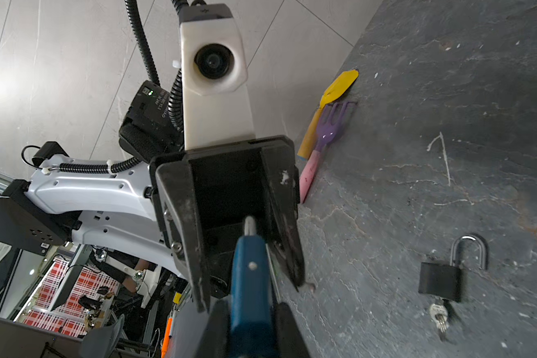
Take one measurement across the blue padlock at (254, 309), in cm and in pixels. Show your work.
Actual size ≈ 1.2 cm
Edge pixels: (230, 308), (273, 310)
Size in pixels = √((273 - 230)² + (310 - 308)²) = 43 px
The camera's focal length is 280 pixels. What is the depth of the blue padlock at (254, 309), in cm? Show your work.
Depth = focal length · actual size / size in pixels = 280 · 1.2 / 43 = 7.8 cm
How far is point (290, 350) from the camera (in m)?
0.071
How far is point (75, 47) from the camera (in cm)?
63.0
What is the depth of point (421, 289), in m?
0.264
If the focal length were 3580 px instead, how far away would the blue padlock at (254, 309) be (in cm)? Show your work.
Depth = focal length · actual size / size in pixels = 3580 · 1.2 / 43 = 99.9 cm
